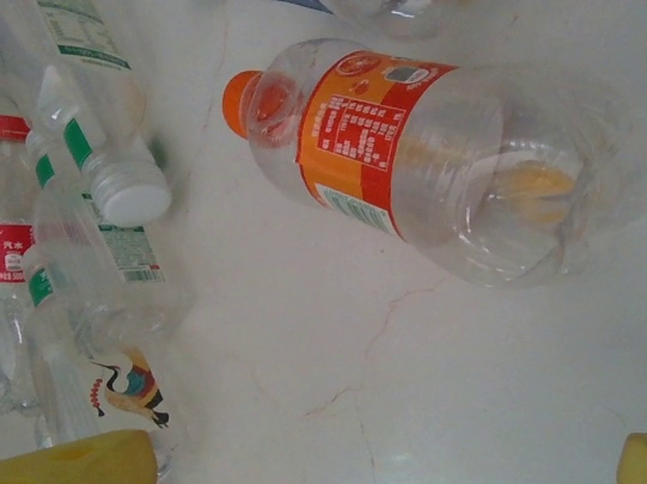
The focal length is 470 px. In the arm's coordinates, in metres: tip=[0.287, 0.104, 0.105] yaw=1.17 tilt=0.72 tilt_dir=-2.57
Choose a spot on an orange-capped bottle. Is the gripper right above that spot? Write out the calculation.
Orange-capped bottle: pixel (407, 154)
Where the gripper would land: (537, 363)
Error right in the image ~ -0.017 m
Error up in the image ~ 0.067 m
Image right, in the arm's axes = (cos(yaw), sin(yaw)) = (cos(1.17), sin(1.17)) = (0.390, 0.921)
Image up, in the arm's axes = (-sin(yaw), cos(yaw)) = (-0.921, 0.390)
Move = error right * image right + error up * image up = -0.017 * (0.390, 0.921) + 0.067 * (-0.921, 0.390) = (-0.068, 0.010) m
Target = tip + move = (0.287, 0.104) + (-0.068, 0.010) = (0.219, 0.114) m
Length of the move = sqrt((-0.068)**2 + 0.010**2) = 0.069 m
Lined up (within 0.02 m)? 0.069 >= 0.02, so no
